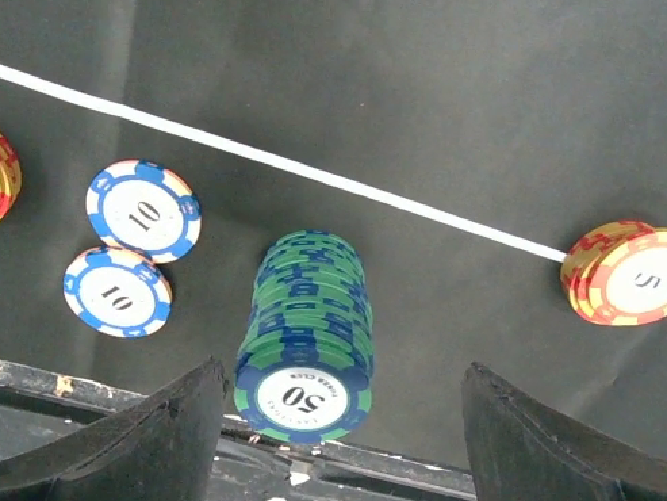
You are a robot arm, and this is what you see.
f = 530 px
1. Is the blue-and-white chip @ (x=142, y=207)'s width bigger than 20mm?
yes
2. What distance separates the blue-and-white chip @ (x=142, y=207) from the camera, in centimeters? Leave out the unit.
19
